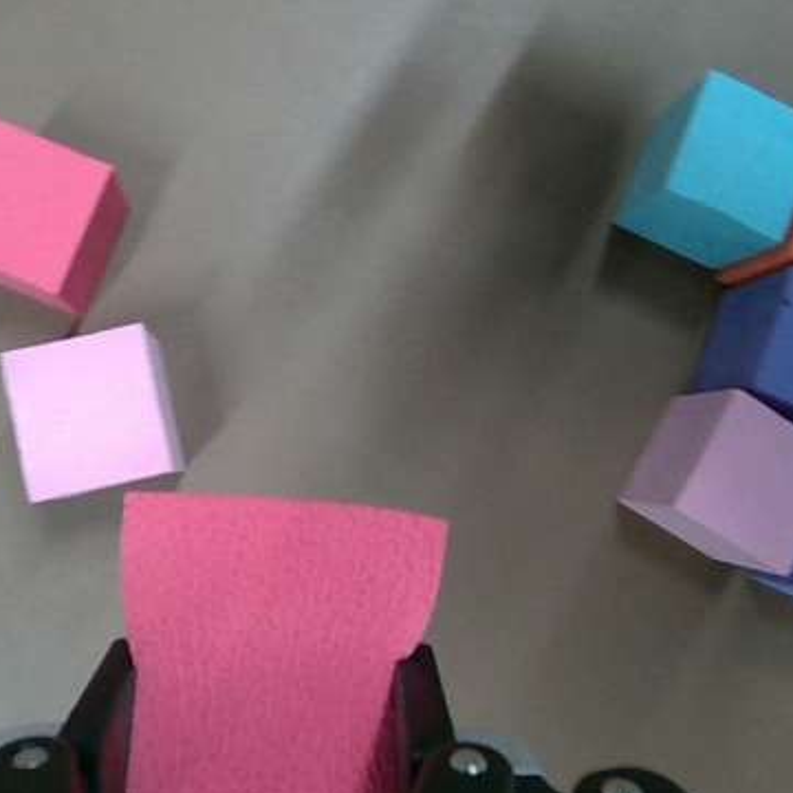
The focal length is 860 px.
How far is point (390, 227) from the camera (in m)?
0.428
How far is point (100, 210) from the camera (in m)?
0.369
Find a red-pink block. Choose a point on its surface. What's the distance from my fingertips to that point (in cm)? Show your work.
Where the fingertips would meet: at (270, 716), depth ≈ 16.4 cm
Red-pink block: at (274, 681), depth ≈ 14.0 cm
Ahead = object depth - fingertip depth = 14.0 - 16.4 = -2.4 cm
Right of the fingertips ≈ 0.2 cm
Down from the fingertips ≈ -1.5 cm
Straight-line distance = √(ahead² + right² + down²) = √((-2.4)² + 0.2² + (-1.5)²) = 2.8 cm
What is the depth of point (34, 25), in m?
0.422
